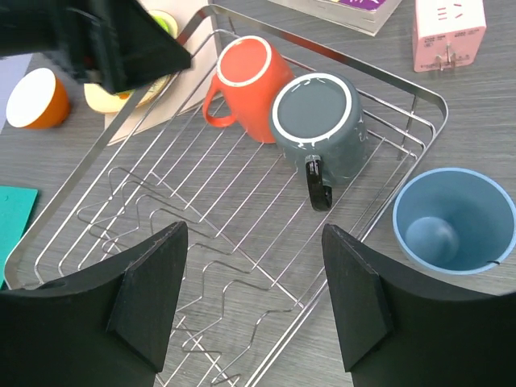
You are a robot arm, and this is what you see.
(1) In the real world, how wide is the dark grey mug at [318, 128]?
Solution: 7.6 cm
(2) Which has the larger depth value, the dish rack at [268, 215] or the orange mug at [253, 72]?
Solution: The dish rack
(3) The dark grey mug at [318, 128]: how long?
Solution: 11.5 cm
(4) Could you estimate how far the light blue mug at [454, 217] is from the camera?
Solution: 30.2 cm
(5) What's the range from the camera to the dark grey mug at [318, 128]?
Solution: 27.0 cm
